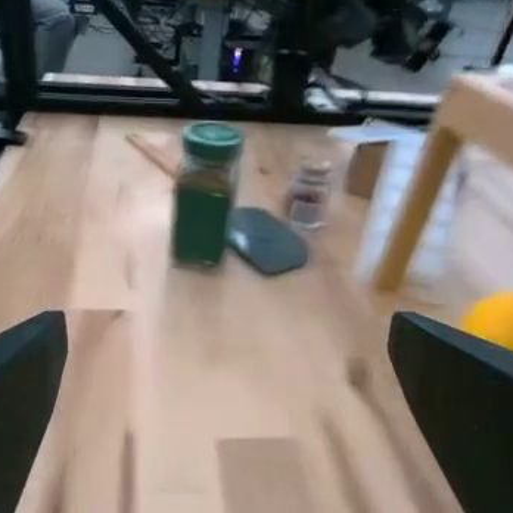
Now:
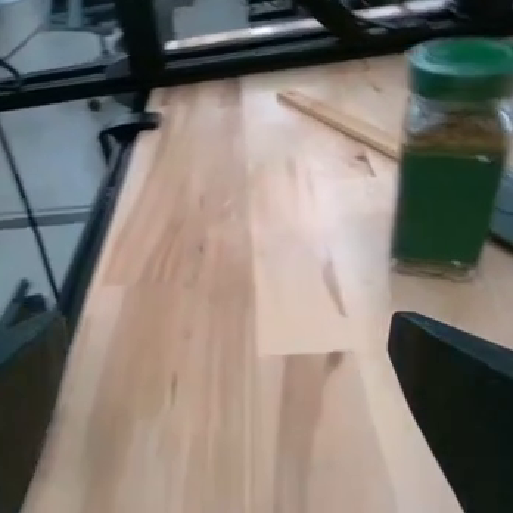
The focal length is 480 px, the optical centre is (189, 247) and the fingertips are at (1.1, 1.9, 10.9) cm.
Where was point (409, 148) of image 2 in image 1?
[178, 183]
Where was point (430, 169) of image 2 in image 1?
[190, 198]
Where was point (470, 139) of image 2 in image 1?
[211, 182]
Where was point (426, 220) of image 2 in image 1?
[189, 231]
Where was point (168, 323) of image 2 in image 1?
[6, 287]
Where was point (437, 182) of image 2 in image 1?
[194, 206]
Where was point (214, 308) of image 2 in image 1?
[42, 279]
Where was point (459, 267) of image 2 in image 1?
[208, 264]
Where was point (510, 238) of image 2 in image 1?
[247, 253]
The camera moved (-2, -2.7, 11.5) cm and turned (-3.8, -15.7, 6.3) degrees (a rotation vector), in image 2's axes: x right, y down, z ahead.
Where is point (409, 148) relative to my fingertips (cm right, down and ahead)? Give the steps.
In image 1: (178, 183)
Lens distortion: small
Without the rotation = (178, 183) rotated by (3.8, 15.7, -6.3) degrees = (303, 142)
Parallax in x = 303 − 409 = -106 px
Pixels from centre = 303 − 189 = 114 px
Depth = (focal length × move right − pixels from centre × move ahead) / parallax = (480 × (-2) − 114 × 11.5) / (-106) = (-960 − 1311) / (-106) = -2271 / (-106) = 21.4 cm
Right of the camera = (x − centre x) × depth / focal length = (409 − 189) × 21.4 / 480 = 9.8 cm
Down from the camera = (y − centre y) × depth / focal length = (148 − 247) × 21.4 / 480 = -4.4 cm
Offset = (right, down, depth) − fingertips = (9.8, -4.4, 21.4) − (1.1, 1.9, 10.9) = (8.7, -6.3, 10.5) cm
Is that point where the fingertips would close? no
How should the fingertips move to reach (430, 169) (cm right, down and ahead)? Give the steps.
In image 1: (190, 198)
Lens distortion: small
Without the rotation = (190, 198) rotated by (3.8, 15.7, -6.3) degrees = (318, 156)
Parallax in x = 318 − 430 = -112 px
Pixels from centre = 318 − 189 = 129 px
Depth = (focal length × move right − pixels from centre × move ahead) / parallax = (480 × (-2) − 129 × 11.5) / (-112) = (-960 − 1483.5) / (-112) = -2443.5 / (-112) = 21.8 cm
Right of the camera = (x − centre x) × depth / focal length = (430 − 189) × 21.8 / 480 = 10.9 cm
Down from the camera = (y − centre y) × depth / focal length = (169 − 247) × 21.8 / 480 = -3.5 cm
Offset = (right, down, depth) − fingertips = (10.9, -3.5, 21.8) − (1.1, 1.9, 10.9) = (9.8, -5.4, 10.9) cm
Is that point where the fingertips would close? no
